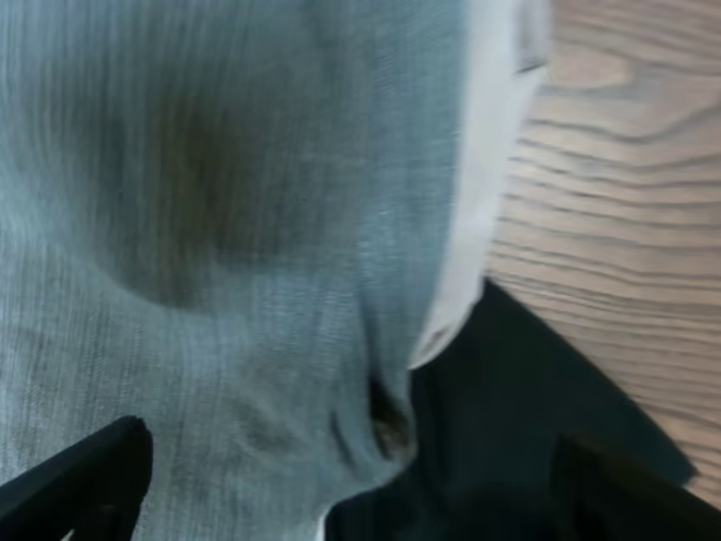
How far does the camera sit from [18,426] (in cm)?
13.7

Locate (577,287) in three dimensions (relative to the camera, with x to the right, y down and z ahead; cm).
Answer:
(8.3, 0.7, 18.6)

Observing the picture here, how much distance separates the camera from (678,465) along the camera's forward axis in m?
0.20

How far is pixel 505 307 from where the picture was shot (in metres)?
0.19

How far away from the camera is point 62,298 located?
13.4 cm

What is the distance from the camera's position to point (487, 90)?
0.433 feet

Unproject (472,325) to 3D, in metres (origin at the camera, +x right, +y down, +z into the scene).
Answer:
(0.042, 0.021, 0.186)

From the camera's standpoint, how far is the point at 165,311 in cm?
13.4

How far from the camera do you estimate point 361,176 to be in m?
0.12

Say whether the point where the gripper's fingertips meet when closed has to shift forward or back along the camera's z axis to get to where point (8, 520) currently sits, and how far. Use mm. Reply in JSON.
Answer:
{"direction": "back", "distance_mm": 38}

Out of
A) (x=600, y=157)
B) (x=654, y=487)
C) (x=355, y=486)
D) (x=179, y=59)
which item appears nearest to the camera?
(x=654, y=487)

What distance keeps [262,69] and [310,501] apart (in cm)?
11.6

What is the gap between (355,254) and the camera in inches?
4.98

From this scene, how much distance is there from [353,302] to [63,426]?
0.09 m

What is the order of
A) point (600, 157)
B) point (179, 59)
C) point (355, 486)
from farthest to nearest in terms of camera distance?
point (600, 157), point (355, 486), point (179, 59)

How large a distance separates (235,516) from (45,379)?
0.220 ft

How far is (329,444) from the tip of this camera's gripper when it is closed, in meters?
0.04

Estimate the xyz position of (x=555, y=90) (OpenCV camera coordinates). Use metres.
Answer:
(0.069, -0.063, 0.173)

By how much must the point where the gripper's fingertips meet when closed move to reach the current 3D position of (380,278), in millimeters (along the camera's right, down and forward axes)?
(7, -32, 34)

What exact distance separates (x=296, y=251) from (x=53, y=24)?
75 millimetres

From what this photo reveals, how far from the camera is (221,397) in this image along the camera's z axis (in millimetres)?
136

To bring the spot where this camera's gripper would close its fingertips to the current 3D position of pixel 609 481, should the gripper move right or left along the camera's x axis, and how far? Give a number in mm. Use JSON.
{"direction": "right", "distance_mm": 40}

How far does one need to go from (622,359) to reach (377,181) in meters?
0.13

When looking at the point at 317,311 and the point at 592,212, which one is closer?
the point at 317,311

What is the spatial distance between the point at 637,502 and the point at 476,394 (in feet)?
0.40

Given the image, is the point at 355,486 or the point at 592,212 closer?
the point at 355,486

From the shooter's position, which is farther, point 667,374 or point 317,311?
point 667,374
